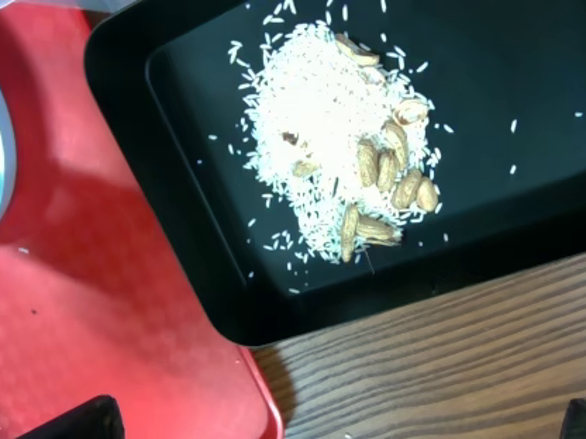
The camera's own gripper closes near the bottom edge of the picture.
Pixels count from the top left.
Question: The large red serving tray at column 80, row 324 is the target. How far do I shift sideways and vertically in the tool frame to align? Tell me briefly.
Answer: Move the gripper 19.1cm left and 11.4cm down.

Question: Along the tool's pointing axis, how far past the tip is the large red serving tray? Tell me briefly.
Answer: Still 20.6cm.

